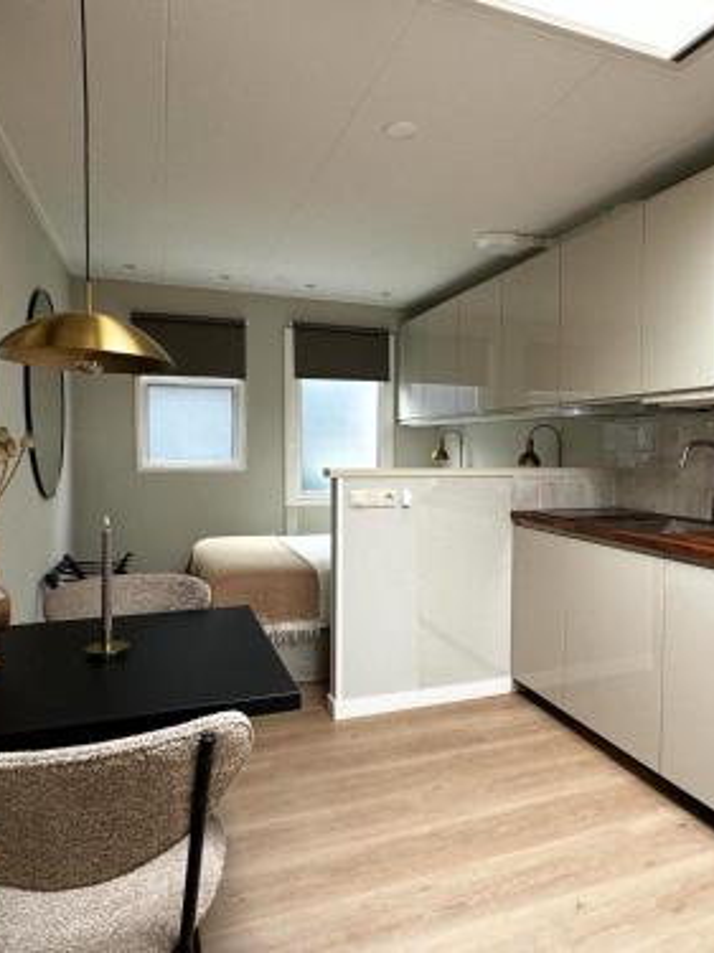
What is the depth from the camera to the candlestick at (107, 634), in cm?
161.3
